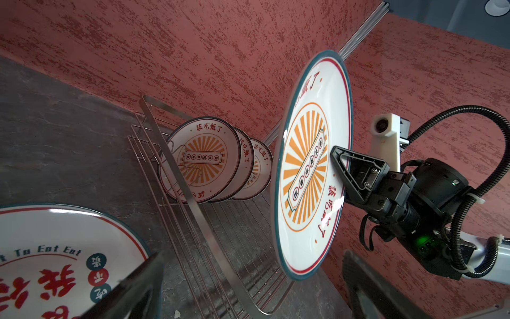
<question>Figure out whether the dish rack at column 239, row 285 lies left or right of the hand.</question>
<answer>Left, as far as I can tell.</answer>
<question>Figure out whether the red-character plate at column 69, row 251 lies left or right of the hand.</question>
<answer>Left, as far as I can tell.</answer>
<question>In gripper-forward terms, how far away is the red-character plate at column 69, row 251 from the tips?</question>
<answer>Estimated 7.3 cm.</answer>
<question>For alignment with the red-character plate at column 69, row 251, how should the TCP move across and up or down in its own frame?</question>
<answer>Move 19.9 cm to the left and 8.5 cm down.</answer>
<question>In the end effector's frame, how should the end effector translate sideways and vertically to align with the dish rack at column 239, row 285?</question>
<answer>The sideways and vertical offset from the gripper's axis to the dish rack at column 239, row 285 is 1.2 cm to the left and 11.1 cm down.</answer>
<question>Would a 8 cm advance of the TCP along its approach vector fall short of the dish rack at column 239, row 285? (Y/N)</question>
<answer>N</answer>
